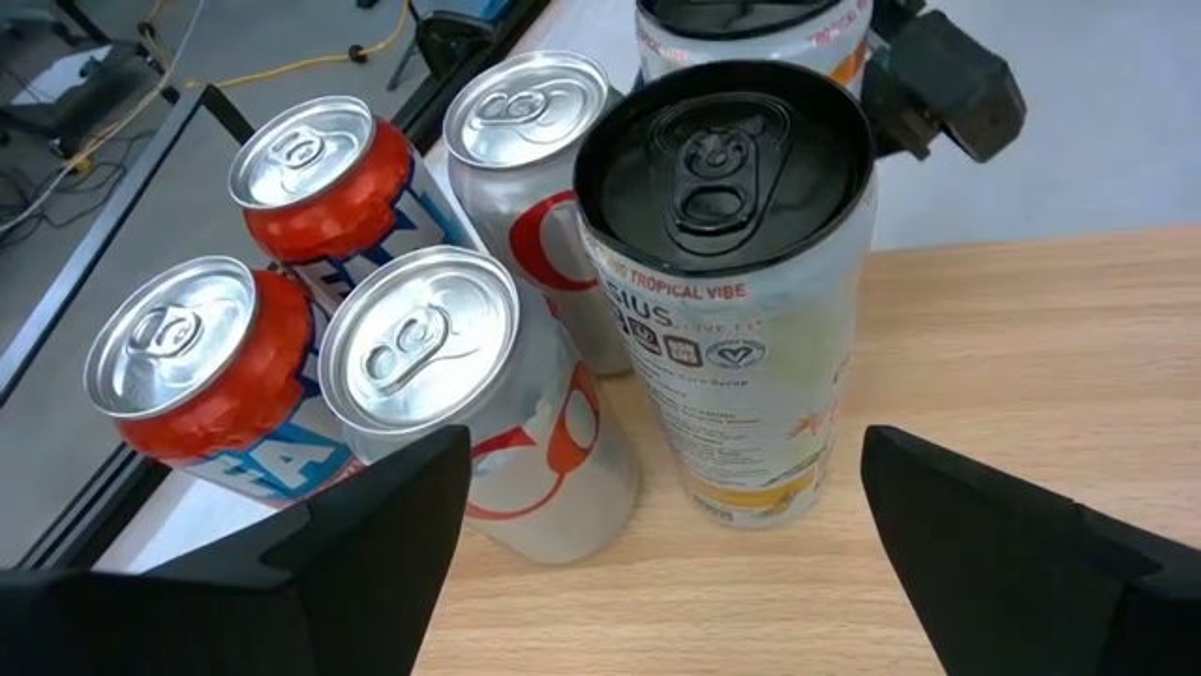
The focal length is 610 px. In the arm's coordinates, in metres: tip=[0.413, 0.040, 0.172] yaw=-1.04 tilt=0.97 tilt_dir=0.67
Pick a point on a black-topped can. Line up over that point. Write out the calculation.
Black-topped can: at (732, 303)
Spot straight below the gripper: (712, 600)
Offset right in the image ≈ 0.016 m
Offset up in the image ≈ 0.017 m
Image right, in the arm's axes = (cos(yaw), sin(yaw)) = (cos(-1.04), sin(-1.04)) = (0.506, -0.862)
Image up, in the arm's axes = (-sin(yaw), cos(yaw)) = (0.862, 0.506)
Move = offset right · image right + offset up · image up = 0.016 · (0.506, -0.862) + 0.017 · (0.862, 0.506) = (0.023, -0.005) m
Goal = tip + move = (0.413, 0.040) + (0.023, -0.005) = (0.436, 0.035) m
Distance to move = √(0.023² + (-0.005)²) = 0.024 m
Lined up before moving (within 0.02 m)? 0.024 ≥ 0.02, so no
